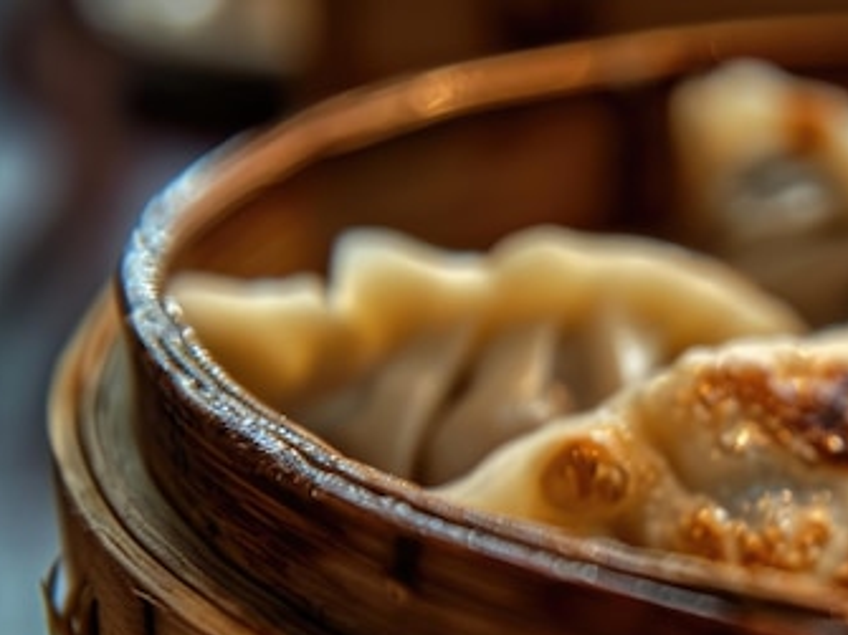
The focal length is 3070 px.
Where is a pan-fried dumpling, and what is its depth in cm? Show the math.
Position in the image: (467, 335)
Edge pixels: (218, 360), (791, 309)
Size in the image = sqrt((791 - 218)^2 + (360 - 309)^2) = 575 px
True size: about 8.0 cm
Distance = focal length * true size / size in the image = 3070 * 8.0 / 575 = 42.7 cm
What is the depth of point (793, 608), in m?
0.296
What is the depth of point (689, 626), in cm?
29.8
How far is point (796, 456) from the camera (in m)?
0.375
